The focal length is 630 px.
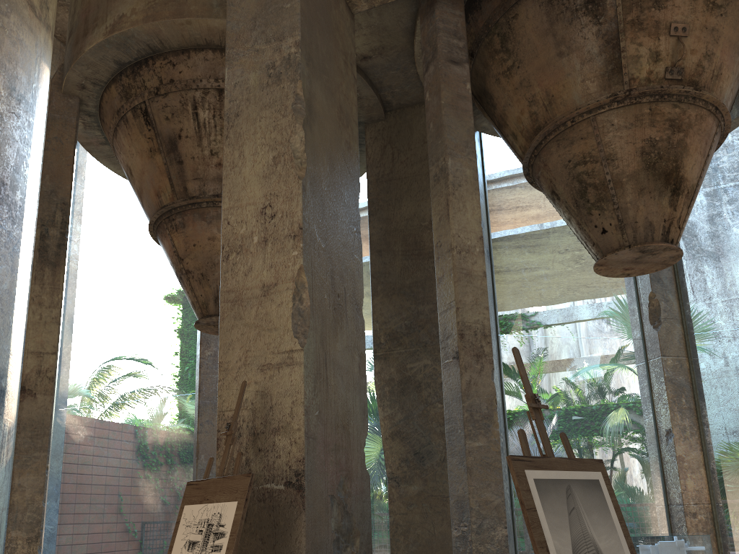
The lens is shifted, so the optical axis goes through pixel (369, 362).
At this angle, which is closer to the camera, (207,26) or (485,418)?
(485,418)

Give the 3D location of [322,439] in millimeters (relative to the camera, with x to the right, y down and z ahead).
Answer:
(-299, 494, 4068)

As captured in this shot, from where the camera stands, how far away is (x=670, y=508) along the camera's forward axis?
26.3ft

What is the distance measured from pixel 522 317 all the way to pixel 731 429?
15426mm

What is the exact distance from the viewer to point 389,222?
26.1ft

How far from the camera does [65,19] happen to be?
43.2ft

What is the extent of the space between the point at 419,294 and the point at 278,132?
352 cm

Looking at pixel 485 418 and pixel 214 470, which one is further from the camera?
pixel 214 470

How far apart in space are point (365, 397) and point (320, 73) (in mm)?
2470

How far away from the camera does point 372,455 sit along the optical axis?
35.8 meters

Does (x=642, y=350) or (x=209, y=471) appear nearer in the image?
(x=209, y=471)

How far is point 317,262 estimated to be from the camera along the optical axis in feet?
14.2

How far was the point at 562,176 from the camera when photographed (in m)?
6.27

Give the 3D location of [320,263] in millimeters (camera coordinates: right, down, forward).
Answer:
(-340, -681, 4356)

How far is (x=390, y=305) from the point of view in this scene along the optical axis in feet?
25.3

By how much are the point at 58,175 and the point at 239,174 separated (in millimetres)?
4047

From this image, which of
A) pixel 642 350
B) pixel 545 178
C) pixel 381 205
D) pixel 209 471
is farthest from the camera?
pixel 642 350

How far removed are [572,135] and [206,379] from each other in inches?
240

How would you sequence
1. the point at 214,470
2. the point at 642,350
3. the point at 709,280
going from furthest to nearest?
the point at 709,280
the point at 642,350
the point at 214,470

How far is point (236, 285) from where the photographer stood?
4.24 metres

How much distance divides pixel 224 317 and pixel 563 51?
410 centimetres

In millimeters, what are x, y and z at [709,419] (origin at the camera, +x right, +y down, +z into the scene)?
(22269, 3715, 41507)

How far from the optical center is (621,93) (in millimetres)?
5703
